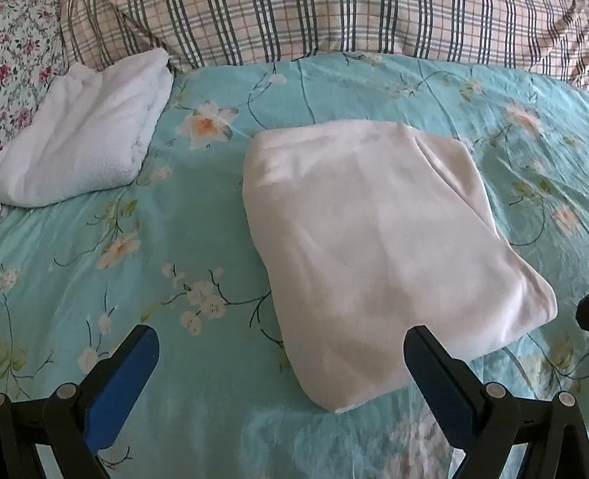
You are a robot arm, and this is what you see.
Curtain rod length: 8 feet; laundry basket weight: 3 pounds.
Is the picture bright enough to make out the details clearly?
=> Yes, the scene is well lit and the details are clear.
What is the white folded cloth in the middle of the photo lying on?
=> It is lying on a teal fabric with a floral print.
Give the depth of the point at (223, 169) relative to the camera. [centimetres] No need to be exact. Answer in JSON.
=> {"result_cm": 39}
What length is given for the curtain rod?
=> 8 feet
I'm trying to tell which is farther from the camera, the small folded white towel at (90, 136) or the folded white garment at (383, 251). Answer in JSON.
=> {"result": "small folded white towel"}
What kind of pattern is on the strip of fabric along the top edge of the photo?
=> A plaid check pattern
